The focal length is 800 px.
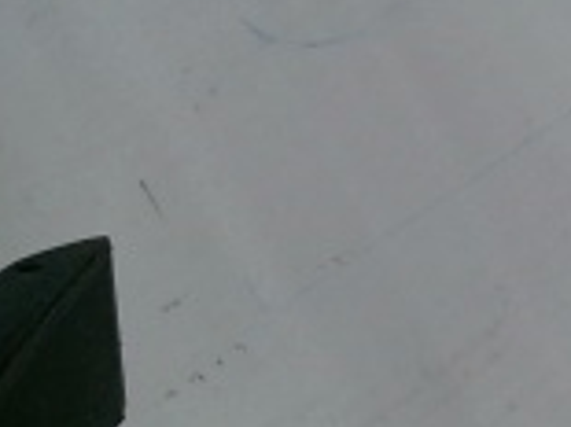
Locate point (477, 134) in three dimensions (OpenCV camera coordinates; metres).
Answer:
(0.075, -0.031, 0.306)

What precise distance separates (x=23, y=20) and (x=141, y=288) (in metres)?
0.105

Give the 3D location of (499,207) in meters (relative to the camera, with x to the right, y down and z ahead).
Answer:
(0.083, -0.002, 0.304)

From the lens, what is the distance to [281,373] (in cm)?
29.3

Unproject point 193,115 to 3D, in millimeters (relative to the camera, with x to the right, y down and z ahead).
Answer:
(-33, -36, 299)

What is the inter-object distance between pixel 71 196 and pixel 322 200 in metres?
0.090

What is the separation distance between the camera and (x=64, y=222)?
11.51 inches

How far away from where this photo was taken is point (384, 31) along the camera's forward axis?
0.307 meters

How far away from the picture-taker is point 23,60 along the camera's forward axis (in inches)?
11.66

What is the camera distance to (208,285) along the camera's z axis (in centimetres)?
29.4

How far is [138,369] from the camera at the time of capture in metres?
0.289

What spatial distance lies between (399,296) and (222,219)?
2.82 inches

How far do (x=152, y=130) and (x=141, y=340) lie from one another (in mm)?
76

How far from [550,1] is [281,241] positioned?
0.144 metres

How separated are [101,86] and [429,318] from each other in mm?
147

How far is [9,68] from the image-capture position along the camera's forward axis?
11.64 inches

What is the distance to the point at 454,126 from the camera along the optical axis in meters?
0.305

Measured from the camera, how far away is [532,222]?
30.4 centimetres
